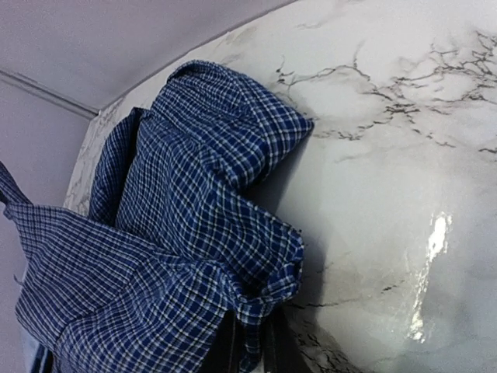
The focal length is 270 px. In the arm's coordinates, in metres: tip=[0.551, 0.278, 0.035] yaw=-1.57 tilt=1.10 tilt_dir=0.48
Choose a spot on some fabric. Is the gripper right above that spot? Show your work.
Fabric: at (154, 308)
Spot straight below the gripper: (276, 317)
Error right in the image ~ -0.047 m
Error up in the image ~ 0.003 m
Image right, in the arm's axes = (cos(yaw), sin(yaw)) = (cos(-1.57), sin(-1.57)) = (0.001, -1.000)
Image up, in the arm's axes = (-sin(yaw), cos(yaw)) = (1.000, 0.001)
Move = error right * image right + error up * image up = -0.047 * (0.001, -1.000) + 0.003 * (1.000, 0.001) = (0.003, 0.047) m
New position = tip + move = (0.551, 0.278) + (0.003, 0.047) = (0.554, 0.325) m
Distance to move = sqrt(0.003**2 + 0.047**2) = 0.047 m
Lined up (within 0.02 m)? 0.047 >= 0.02, so no
